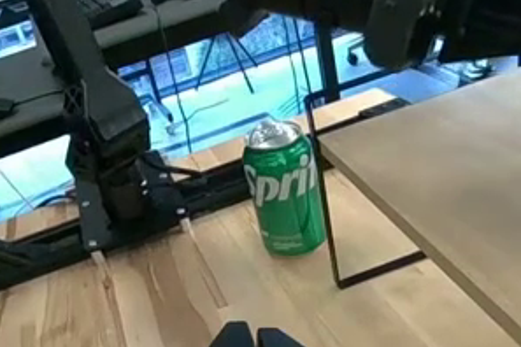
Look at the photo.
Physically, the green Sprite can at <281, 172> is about 13cm in length.
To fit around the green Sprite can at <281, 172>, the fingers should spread 6cm.
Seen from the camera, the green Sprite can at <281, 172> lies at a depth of 50cm.
